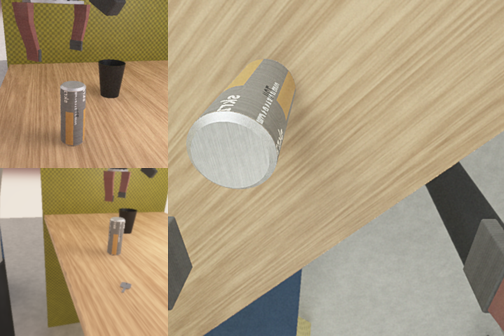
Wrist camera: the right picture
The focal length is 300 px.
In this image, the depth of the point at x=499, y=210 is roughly 1.646 m.
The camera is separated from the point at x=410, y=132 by 0.315 m.
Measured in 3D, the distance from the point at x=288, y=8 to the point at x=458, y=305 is 2.360 m.
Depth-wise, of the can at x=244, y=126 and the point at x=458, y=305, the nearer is the can at x=244, y=126.
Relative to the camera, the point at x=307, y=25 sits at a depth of 0.256 m.
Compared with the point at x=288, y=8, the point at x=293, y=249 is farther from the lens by 0.158 m.
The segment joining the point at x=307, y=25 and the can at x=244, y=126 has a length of 0.141 m.
